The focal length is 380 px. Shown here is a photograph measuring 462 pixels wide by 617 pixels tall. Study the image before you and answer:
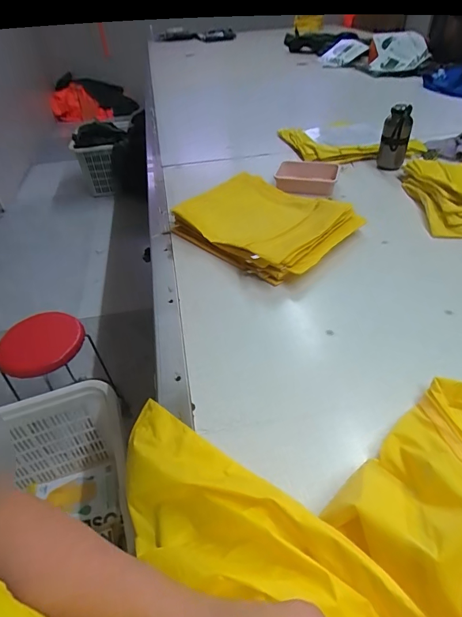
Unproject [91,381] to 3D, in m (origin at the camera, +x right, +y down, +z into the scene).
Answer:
(-0.413, 0.216, 1.116)

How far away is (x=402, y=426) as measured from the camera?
19.21 inches

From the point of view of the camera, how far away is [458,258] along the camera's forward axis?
0.783 meters

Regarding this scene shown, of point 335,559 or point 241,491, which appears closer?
point 335,559

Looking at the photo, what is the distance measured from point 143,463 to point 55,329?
2.775ft

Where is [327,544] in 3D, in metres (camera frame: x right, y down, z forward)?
(0.089, 0.217, 0.348)

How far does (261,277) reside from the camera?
770mm

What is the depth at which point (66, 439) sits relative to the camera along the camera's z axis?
46.59 inches

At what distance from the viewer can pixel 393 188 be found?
3.494 ft

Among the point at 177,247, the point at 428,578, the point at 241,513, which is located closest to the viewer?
the point at 428,578

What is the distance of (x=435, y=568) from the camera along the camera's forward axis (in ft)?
1.045

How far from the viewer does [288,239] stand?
83.2cm

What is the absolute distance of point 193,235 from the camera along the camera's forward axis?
87.1cm

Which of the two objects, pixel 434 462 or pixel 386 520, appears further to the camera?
pixel 434 462

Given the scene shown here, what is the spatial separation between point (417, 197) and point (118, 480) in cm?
123.9

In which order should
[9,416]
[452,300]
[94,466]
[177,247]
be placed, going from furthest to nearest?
[94,466] > [9,416] > [177,247] > [452,300]

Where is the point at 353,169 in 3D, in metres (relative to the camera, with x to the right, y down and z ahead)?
(0.386, -0.435, 1.186)

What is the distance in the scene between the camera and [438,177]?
0.984 metres

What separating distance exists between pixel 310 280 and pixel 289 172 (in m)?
0.506

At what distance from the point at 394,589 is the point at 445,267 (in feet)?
2.030

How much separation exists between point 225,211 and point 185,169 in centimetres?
50.9

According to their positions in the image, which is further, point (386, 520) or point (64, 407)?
point (64, 407)

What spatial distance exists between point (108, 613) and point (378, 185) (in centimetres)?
112.2
